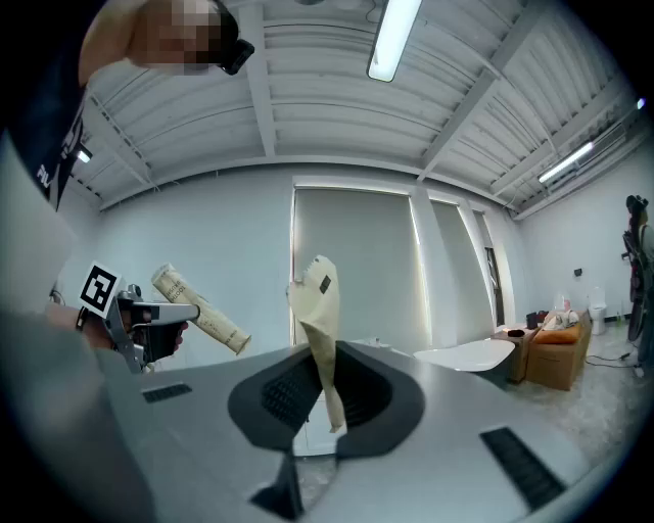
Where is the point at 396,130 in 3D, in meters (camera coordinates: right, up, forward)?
(0.797, 1.572, 1.389)

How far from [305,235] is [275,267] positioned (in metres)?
0.503

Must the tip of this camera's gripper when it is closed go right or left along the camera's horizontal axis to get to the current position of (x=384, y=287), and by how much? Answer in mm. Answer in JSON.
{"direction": "right", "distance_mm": 636}

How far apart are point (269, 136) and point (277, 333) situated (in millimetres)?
1944

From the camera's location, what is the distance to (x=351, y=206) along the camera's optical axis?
1.879 meters

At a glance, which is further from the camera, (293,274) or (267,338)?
(293,274)

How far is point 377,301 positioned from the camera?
63.99 inches

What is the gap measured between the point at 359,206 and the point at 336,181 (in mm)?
437

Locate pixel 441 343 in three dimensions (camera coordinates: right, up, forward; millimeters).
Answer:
(1299, -916, 1429)

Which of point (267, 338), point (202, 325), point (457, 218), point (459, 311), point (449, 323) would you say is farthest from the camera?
point (457, 218)

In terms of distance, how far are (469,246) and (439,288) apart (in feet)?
4.069

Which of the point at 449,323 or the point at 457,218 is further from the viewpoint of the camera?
the point at 457,218

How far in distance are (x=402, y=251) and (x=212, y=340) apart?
2.308 m

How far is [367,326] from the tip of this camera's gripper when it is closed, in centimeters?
161.5

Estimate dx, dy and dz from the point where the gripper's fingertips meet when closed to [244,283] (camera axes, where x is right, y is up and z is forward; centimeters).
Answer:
(-80.4, -13.3, 127.2)

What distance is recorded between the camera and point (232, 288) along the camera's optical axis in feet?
4.435

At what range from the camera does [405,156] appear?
1.737 meters

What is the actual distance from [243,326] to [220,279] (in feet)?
1.713

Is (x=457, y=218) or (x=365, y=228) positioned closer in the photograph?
(x=365, y=228)

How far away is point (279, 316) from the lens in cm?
134.9

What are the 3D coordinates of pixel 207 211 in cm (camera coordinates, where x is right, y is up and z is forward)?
(-141.7, 61.3, 149.2)

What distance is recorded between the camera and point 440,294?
5.129ft

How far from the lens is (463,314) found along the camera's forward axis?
1737 mm

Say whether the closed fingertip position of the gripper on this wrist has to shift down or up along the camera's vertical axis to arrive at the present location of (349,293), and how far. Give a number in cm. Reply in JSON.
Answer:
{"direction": "down", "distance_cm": 26.0}

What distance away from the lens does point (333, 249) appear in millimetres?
1708

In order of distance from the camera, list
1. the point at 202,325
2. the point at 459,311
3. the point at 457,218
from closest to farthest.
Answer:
the point at 202,325 < the point at 459,311 < the point at 457,218

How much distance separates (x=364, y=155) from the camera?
1645 mm
